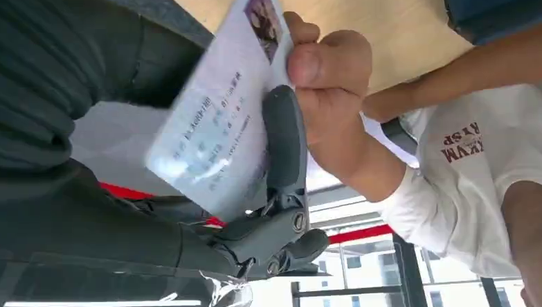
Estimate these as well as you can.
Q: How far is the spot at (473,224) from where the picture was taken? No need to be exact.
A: Looks like 56 cm.
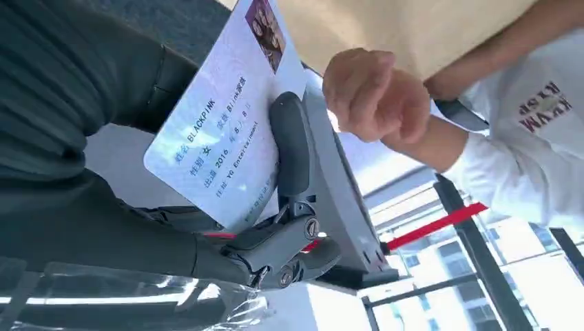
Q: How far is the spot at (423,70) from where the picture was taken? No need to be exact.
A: Looks like 51 cm.
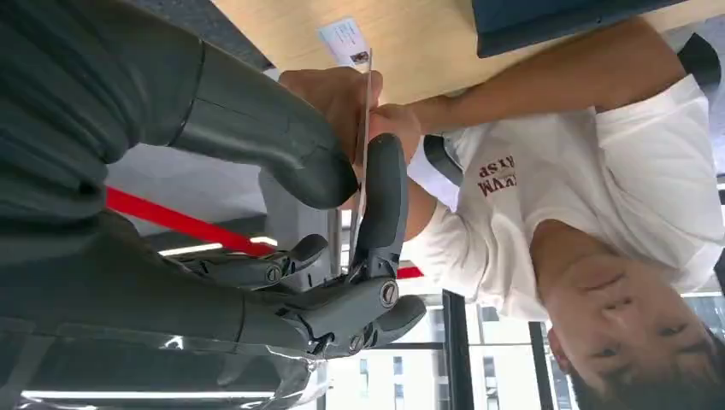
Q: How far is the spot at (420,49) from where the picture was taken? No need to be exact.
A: Looks like 51 cm.
